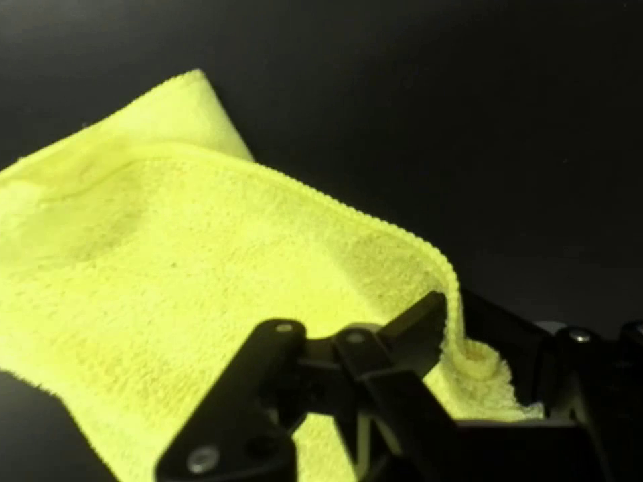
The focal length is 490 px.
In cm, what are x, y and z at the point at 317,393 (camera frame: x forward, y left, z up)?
(10.2, 0.1, -3.2)

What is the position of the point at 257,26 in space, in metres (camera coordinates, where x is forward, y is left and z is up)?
(0.209, 0.027, 0.090)

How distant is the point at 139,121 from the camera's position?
0.21 m

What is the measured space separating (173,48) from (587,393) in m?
0.20

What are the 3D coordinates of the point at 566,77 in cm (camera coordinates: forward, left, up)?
(21.3, -11.0, 7.3)

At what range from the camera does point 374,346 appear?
11.9 cm

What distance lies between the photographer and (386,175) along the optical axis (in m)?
0.22

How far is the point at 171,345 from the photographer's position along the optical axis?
214 millimetres

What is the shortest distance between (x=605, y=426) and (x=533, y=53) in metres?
0.18

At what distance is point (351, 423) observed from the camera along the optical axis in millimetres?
119

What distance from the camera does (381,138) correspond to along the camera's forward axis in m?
0.22

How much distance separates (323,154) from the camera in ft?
0.72

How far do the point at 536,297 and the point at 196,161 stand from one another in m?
0.17

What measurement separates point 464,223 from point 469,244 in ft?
0.04

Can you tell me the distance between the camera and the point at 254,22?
20.9cm

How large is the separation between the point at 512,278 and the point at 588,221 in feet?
0.15

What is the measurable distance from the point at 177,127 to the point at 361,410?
0.490ft

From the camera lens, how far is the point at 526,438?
0.09 metres
